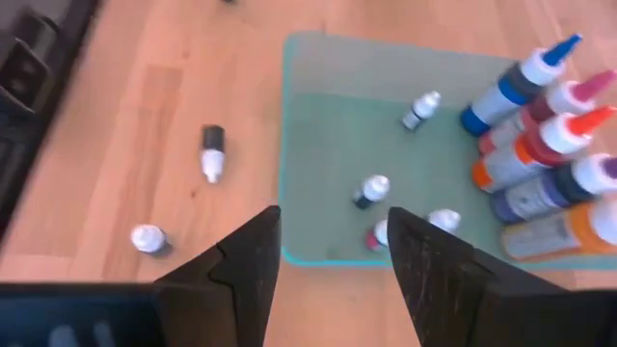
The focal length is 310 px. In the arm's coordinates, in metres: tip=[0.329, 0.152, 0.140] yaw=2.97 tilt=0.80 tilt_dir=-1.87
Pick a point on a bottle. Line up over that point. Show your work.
Bottle: at (566, 186)
Spot straight below the gripper: (294, 277)
Error right in the picture ≈ 0.191 m
Error up in the picture ≈ 0.059 m
Picture right, in the arm's axes = (cos(yaw), sin(yaw)) = (cos(2.97), sin(2.97)) = (-0.985, 0.171)
Picture up, in the arm's axes = (-sin(yaw), cos(yaw)) = (-0.171, -0.985)
Move = error right * picture right + error up * picture up = 0.191 * (-0.985, 0.171) + 0.059 * (-0.171, -0.985) = (-0.198, -0.025) m
New position = tip + move = (0.329, 0.152) + (-0.198, -0.025) = (0.131, 0.127) m
Length of the move = sqrt((-0.198)^2 + (-0.025)^2) = 0.200 m
Lined up before the move (within 0.02 m)? 0.200 >= 0.02, so no
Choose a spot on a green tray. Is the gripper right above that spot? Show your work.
Green tray: at (354, 81)
Spot straight below the gripper: (294, 277)
Error right in the picture ≈ 0.056 m
Error up in the picture ≈ 0.194 m
Picture right, in the arm's axes = (cos(yaw), sin(yaw)) = (cos(2.97), sin(2.97)) = (-0.985, 0.171)
Picture up, in the arm's axes = (-sin(yaw), cos(yaw)) = (-0.171, -0.985)
Move = error right * picture right + error up * picture up = 0.056 * (-0.985, 0.171) + 0.194 * (-0.171, -0.985) = (-0.088, -0.182) m
New position = tip + move = (0.329, 0.152) + (-0.088, -0.182) = (0.241, -0.030) m
Length of the move = sqrt((-0.088)^2 + (-0.182)^2) = 0.202 m
Lined up (within 0.02 m)? 0.202 >= 0.02, so no
